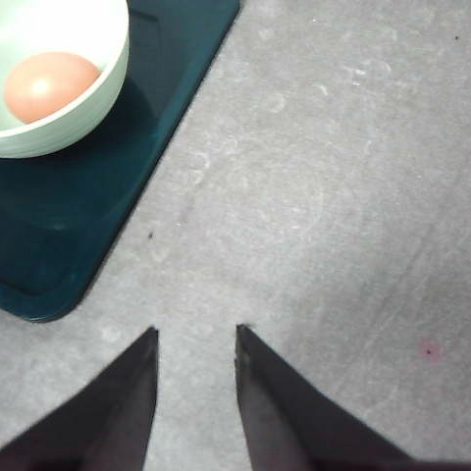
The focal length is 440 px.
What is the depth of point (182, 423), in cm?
22.0
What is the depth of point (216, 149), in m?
0.28
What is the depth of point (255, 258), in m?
0.25
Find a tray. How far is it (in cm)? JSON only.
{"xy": [21, 233], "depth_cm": 26.0}
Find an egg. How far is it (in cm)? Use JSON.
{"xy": [46, 80], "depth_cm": 25.7}
